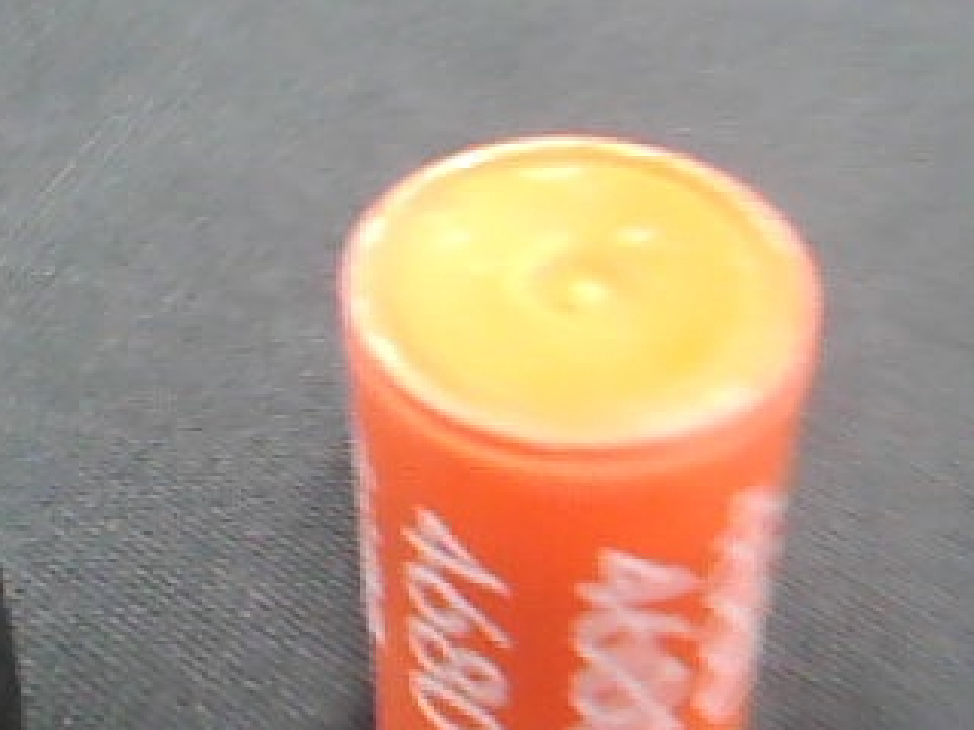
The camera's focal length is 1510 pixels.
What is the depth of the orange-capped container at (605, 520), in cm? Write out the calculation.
Real size ≈ 3.9 cm
Edges: (361, 520), (777, 520)
Apparent size = 777 - 361 = 416 px
Depth = focal length · real size / apparent size = 1510 · 3.9 / 416 = 14.2 cm
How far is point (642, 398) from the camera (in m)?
0.124
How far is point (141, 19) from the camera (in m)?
0.301
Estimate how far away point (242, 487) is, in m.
0.210
